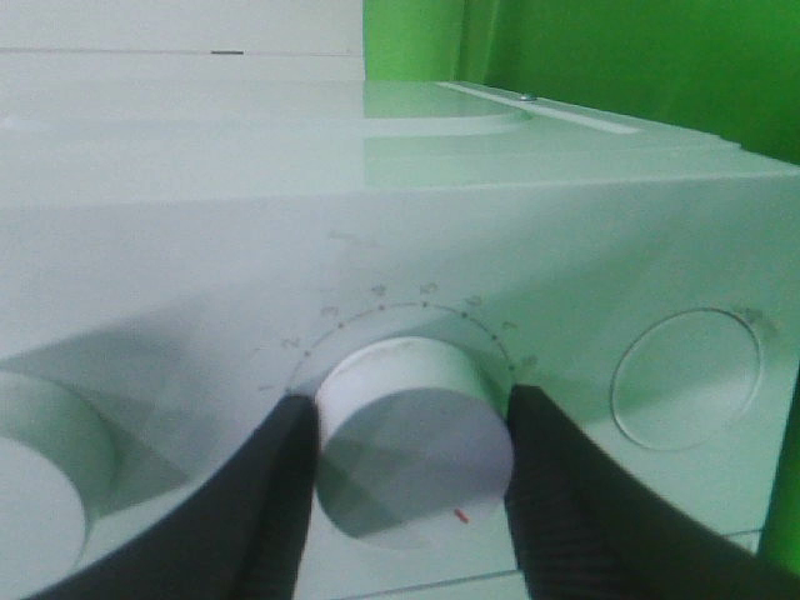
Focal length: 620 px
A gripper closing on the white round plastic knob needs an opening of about 3.2 centimetres.
